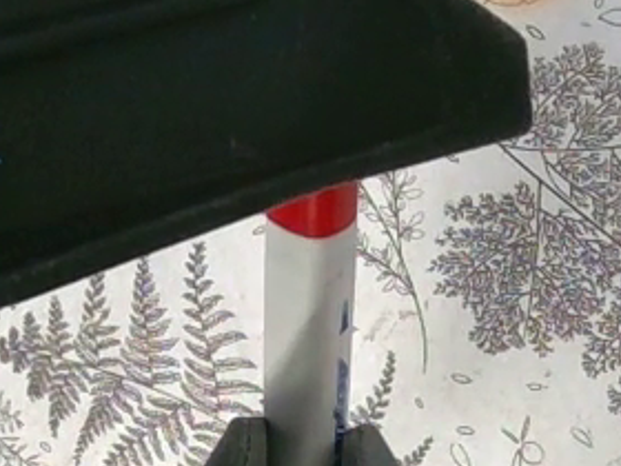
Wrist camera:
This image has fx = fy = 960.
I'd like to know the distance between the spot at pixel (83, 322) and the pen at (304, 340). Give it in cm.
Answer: 20.1 cm
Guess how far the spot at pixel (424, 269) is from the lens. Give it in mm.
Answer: 286 mm
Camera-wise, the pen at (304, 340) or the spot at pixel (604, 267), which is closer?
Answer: the pen at (304, 340)
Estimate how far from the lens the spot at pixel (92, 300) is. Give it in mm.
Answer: 322 mm
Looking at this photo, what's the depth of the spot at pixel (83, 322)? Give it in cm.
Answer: 32.3 cm
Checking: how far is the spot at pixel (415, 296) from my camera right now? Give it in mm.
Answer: 287 mm
